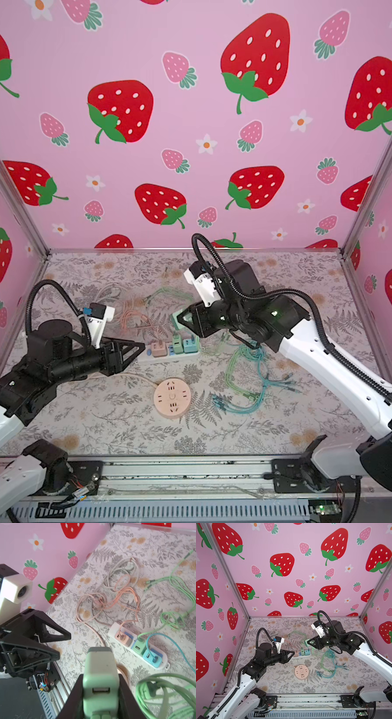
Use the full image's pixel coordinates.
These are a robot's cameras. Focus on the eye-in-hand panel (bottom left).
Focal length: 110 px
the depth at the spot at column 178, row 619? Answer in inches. Roughly 12.9 in.
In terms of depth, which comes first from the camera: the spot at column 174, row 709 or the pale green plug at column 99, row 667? The pale green plug at column 99, row 667.
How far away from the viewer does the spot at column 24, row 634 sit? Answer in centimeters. Roughly 20.3 cm.
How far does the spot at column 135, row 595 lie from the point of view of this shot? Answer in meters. Roughly 0.398 m.
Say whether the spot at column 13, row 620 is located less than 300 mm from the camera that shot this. Yep.
